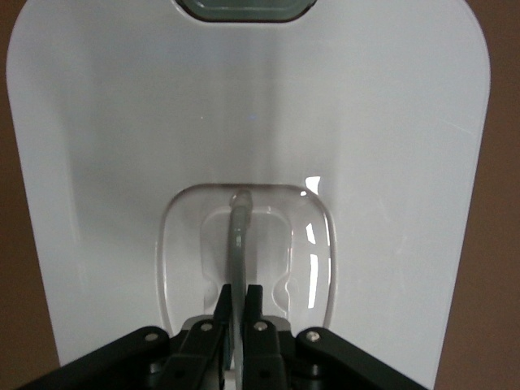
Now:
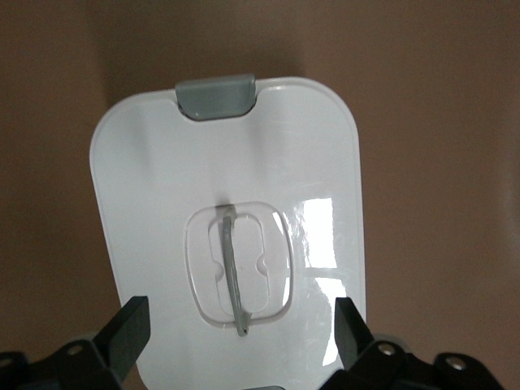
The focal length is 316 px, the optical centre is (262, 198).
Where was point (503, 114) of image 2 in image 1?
out of view
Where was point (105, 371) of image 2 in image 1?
on the gripper
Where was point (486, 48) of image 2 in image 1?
out of view
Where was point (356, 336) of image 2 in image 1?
on the gripper
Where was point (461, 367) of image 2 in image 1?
on the gripper
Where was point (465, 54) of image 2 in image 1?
out of view
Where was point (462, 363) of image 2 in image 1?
on the gripper
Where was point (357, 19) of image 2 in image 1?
out of view
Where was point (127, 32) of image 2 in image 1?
out of view
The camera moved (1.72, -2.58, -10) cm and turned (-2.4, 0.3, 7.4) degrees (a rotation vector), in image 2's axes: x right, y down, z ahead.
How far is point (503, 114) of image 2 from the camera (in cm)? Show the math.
Match in image 1: out of view, so can't triangulate
Depth by eye ≈ 41.2 cm
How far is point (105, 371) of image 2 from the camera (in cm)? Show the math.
Match in image 1: it moves with the camera, so can't triangulate
Depth by eye ≈ 8.8 cm
